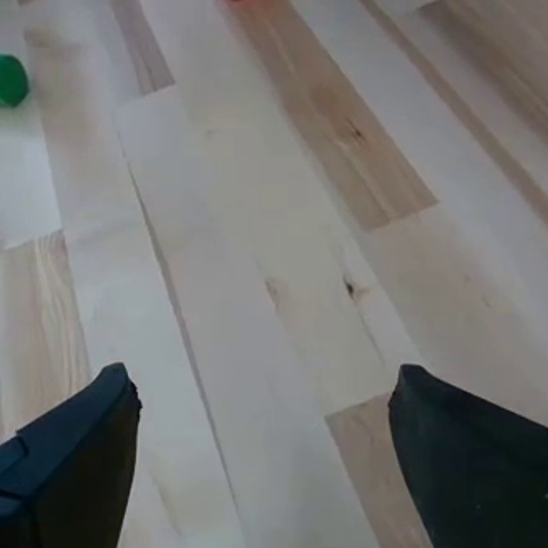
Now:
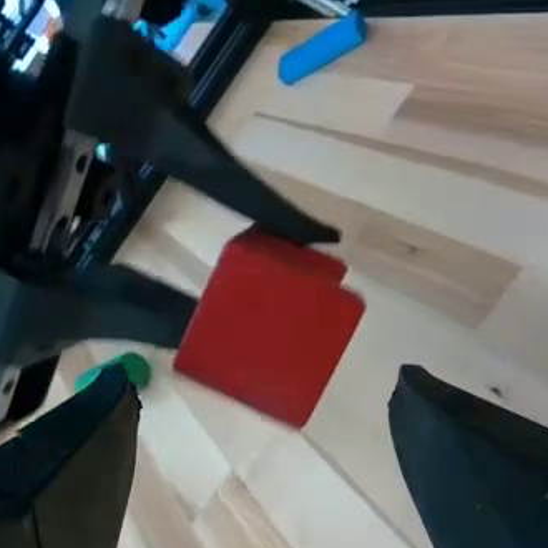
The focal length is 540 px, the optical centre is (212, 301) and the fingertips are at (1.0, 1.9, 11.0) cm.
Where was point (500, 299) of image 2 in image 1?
[404, 218]
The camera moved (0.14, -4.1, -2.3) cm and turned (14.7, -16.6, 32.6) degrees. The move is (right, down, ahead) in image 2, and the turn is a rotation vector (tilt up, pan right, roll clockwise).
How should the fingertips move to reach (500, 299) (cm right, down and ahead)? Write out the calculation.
Same point in image 1: (404, 218)
Lens distortion: small
Corrected for the turn = (404, 218) rotated by (-14.7, 16.6, -32.6) degrees = (539, 202)
Disparity in y = 202 - 299 = -97 px
Pixels from centre = 202 - 301 = -99 px
Depth = (focal length * move down - pixels from centre * move ahead) / disparity = (540 * (-4.1) - (-99) * (-2.3)) / (-97) = (-2214 - 227.7) / (-97) = -2441.7 / (-97) = 25.2 cm
Right of the camera: about 13.6 cm
Down from the camera: about -0.1 cm
From the fingertips = (right, down, depth) - fingertips = (13.6, -0.1, 25.2) - (1.0, 1.9, 11.0) = (12.6, -2.0, 14.2) cm
If I closed now, would that point be between the fingertips? no
